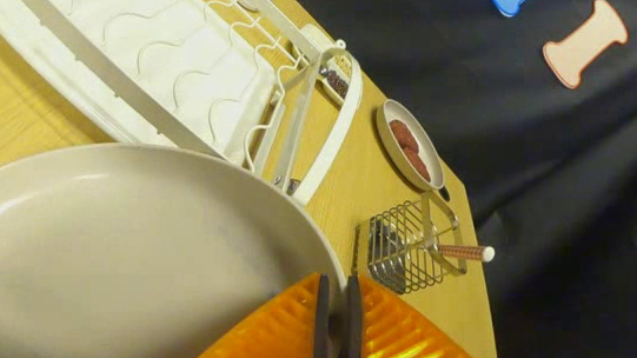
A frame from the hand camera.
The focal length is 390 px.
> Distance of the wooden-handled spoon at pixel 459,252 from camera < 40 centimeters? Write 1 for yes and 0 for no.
1
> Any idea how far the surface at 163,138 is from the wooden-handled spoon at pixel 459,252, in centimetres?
26.4 centimeters
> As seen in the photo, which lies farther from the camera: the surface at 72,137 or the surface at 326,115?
The surface at 326,115
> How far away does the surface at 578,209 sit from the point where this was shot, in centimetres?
92.1 centimeters
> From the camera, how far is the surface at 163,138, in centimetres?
26.5 centimeters
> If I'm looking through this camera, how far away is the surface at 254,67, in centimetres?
41.5 centimeters
